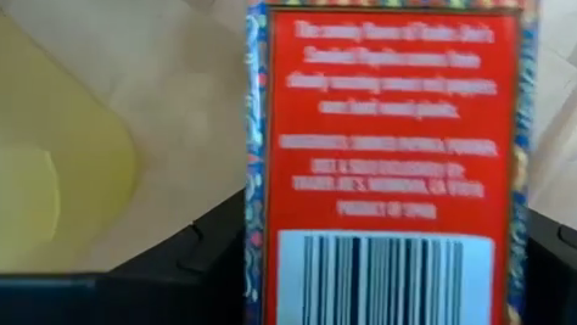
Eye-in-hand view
Query: From fingertips to the red spice tin seen at column 391, row 80, what's the distance? Tell me briefly.
Result: Roughly 0.058 metres.
